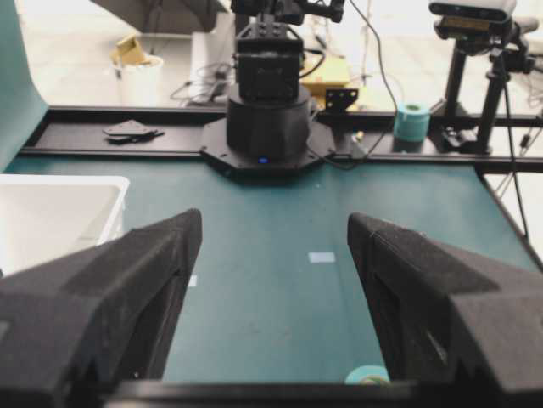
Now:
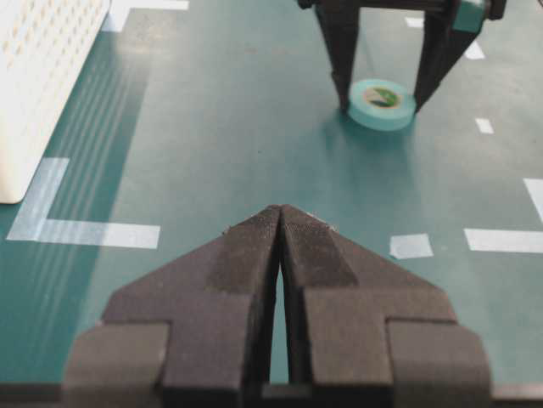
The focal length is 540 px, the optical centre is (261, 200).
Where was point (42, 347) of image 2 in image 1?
out of view
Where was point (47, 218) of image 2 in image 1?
out of view
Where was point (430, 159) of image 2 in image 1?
out of view
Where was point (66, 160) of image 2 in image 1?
out of view
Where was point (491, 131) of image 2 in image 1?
out of view
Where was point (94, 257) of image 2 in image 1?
out of view
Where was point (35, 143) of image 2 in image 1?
out of view
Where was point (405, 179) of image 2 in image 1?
out of view
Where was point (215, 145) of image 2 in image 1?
out of view
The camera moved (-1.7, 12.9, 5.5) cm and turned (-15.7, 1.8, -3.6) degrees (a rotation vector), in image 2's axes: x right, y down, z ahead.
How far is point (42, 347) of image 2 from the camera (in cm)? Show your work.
In image 1: out of view, so can't triangulate
Estimated depth ≈ 26.2 cm
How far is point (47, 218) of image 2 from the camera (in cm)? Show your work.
In image 1: out of view, so can't triangulate
Estimated depth ≈ 31.7 cm
